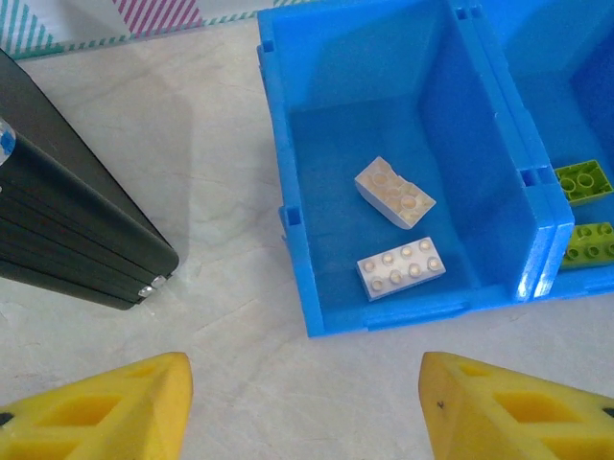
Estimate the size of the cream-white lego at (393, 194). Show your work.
True size: about 6.4 cm
Edges: (363, 170), (421, 217)
Size in pixels = sqrt((421 - 363)^2 + (217 - 170)^2) = 75 px
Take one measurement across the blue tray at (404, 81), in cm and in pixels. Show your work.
True size: about 16.3 cm
Edges: (280, 176), (538, 135)
Size in pixels = sqrt((538 - 280)^2 + (176 - 135)^2) = 261 px
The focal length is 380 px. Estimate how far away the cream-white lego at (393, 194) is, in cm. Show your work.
Distance = focal length * true size / size in pixels = 380 * 6.4 / 75 = 32.4 cm
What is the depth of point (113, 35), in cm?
43.3
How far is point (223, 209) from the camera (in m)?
0.352
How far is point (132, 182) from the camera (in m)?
0.368
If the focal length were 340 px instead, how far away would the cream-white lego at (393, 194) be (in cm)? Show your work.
Distance = focal length * true size / size in pixels = 340 * 6.4 / 75 = 29.0 cm
